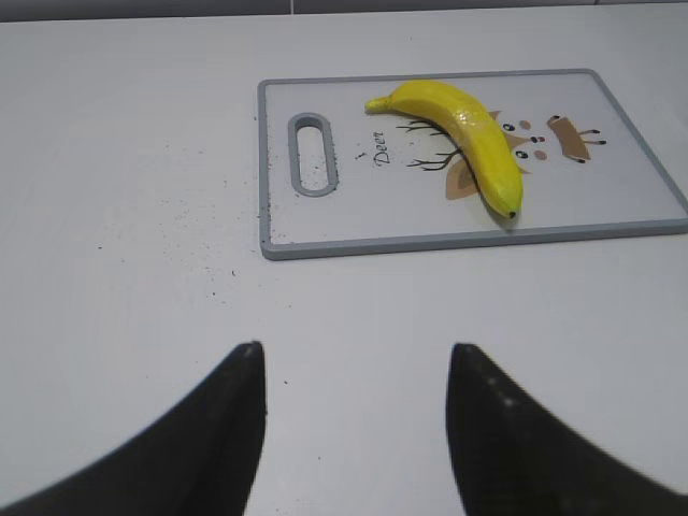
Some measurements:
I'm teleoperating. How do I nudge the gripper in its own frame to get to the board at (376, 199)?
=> right 2.1 centimeters, then down 4.9 centimeters, then forward 32.9 centimeters
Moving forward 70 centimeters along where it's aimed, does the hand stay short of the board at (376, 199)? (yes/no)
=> no
